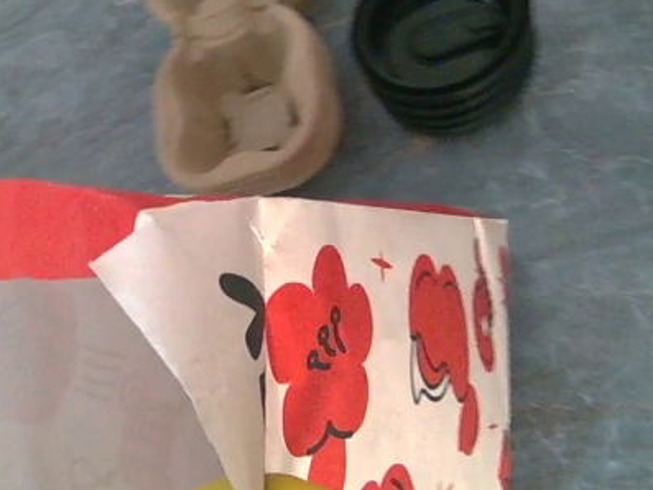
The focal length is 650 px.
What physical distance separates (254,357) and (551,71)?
32.9 cm

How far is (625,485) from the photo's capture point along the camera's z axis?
1.035 ft

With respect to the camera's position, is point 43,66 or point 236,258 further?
point 43,66

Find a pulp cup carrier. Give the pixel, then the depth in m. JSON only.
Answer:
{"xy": [237, 58], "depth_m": 0.389}

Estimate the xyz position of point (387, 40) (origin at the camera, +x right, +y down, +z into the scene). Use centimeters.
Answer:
(3.2, -11.1, 35.6)

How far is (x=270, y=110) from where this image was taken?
39.9cm

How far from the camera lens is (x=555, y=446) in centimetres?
33.0

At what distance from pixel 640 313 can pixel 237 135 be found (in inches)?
9.67

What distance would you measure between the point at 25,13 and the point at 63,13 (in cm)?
4.9

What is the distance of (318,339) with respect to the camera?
110 mm

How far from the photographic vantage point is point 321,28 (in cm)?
43.4

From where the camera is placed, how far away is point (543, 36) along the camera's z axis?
37.7cm

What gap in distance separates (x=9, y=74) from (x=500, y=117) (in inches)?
16.71

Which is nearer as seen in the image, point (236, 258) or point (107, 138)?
point (236, 258)

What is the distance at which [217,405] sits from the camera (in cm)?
8.3

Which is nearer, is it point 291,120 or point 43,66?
point 291,120

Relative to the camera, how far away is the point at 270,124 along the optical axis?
39.7cm

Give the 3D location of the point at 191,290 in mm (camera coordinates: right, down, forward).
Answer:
(-19, 6, 88)
